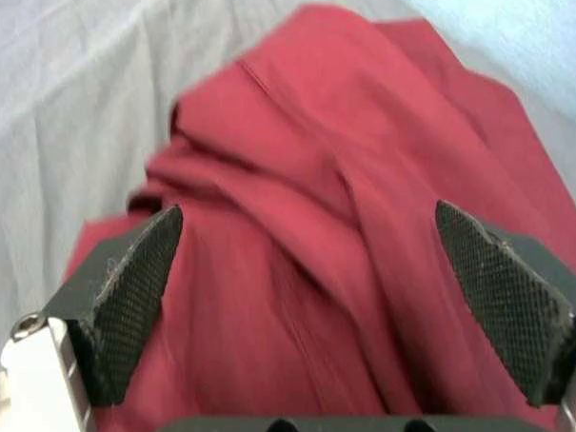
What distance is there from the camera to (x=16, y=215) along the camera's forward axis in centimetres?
18.3

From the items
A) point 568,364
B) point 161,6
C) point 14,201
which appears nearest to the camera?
point 568,364

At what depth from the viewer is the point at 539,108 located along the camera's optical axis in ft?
1.12

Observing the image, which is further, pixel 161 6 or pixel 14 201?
pixel 161 6

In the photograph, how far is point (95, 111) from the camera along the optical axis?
0.697 feet

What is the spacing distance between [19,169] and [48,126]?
0.092 feet

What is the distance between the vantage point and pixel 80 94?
8.47 inches

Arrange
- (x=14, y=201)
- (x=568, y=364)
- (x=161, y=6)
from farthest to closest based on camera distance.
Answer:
(x=161, y=6) → (x=14, y=201) → (x=568, y=364)

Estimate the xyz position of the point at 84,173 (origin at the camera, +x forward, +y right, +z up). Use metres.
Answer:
(0.197, -0.132, 0.021)

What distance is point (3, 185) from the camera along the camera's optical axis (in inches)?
7.39

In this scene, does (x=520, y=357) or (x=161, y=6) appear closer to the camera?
(x=520, y=357)

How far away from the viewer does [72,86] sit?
0.711ft

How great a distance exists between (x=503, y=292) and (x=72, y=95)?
0.855ft

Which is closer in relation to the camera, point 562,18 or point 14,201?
point 14,201

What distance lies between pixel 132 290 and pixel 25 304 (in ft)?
0.44

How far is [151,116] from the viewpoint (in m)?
0.22

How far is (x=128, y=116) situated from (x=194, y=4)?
107 millimetres

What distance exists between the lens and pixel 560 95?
33.6 cm

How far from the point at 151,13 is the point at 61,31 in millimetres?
68

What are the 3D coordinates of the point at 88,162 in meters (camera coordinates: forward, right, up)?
(0.199, -0.132, 0.027)

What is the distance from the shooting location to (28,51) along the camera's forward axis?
0.22 metres

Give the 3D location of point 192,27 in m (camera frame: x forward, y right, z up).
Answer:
(0.258, -0.080, 0.120)

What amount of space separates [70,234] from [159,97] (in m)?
0.09
